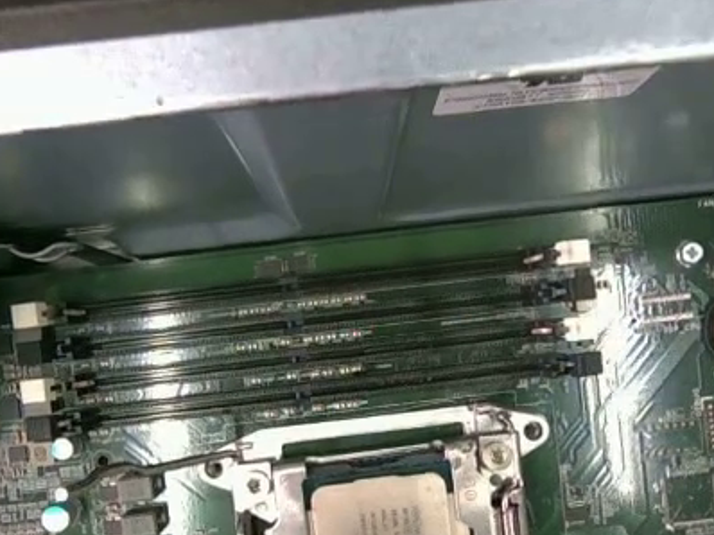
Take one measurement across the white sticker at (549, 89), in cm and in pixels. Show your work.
Physical size ≈ 3.1 cm
Opposite edges: (437, 101), (646, 80)
Apparent size = √((646 − 437)² + (101 − 80)²) = 210 px
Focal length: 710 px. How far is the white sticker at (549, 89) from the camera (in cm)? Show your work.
Depth = focal length × physical size ÷ apparent size = 710 × 3.1 ÷ 210 = 10.5 cm
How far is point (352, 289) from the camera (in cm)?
20.9
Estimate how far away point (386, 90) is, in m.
0.061
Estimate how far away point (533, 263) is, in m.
0.206
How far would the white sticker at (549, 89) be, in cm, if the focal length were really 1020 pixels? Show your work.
Depth = focal length × physical size ÷ apparent size = 1020 × 3.1 ÷ 210 = 15.1 cm
